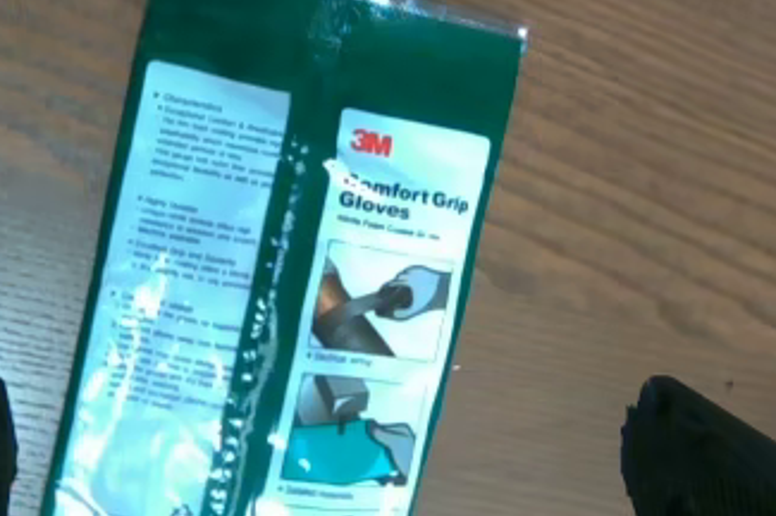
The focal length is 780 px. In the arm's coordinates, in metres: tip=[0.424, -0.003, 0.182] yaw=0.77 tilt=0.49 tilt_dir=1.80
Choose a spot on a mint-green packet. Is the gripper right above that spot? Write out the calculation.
Mint-green packet: at (321, 94)
Where the gripper would land: (178, 219)
Error right in the picture ≈ 0.049 m
Error up in the picture ≈ 0.043 m
Picture right, in the arm's axes = (cos(yaw), sin(yaw)) = (cos(0.77), sin(0.77)) = (0.718, 0.696)
Picture up, in the arm's axes = (-sin(yaw), cos(yaw)) = (-0.696, 0.718)
Move = error right · picture right + error up · picture up = 0.049 · (0.718, 0.696) + 0.043 · (-0.696, 0.718) = (0.005, 0.065) m
Target = tip + move = (0.424, -0.003) + (0.005, 0.065) = (0.429, 0.062) m
Length of the move = √(0.005² + 0.065²) = 0.065 m
Lined up (within 0.02 m)? 0.065 ≥ 0.02, so no
